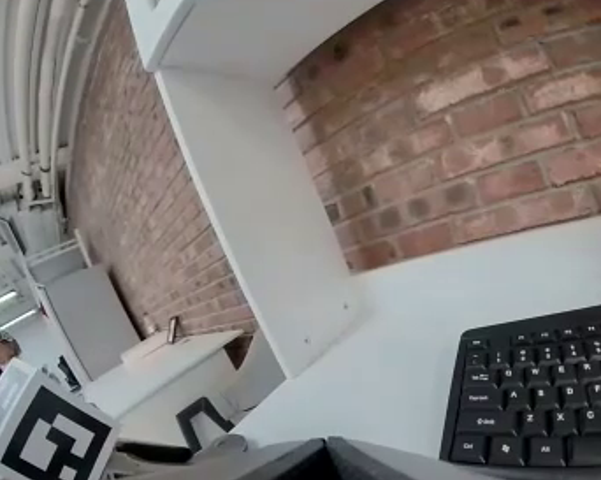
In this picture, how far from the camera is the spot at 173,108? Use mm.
about 363 mm
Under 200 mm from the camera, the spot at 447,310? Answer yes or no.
no
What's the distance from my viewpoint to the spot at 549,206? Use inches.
about 13.4 in
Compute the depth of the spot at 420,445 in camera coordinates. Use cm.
about 15.0 cm
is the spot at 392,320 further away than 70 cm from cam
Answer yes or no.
no
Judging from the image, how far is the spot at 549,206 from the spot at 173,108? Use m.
about 0.590 m
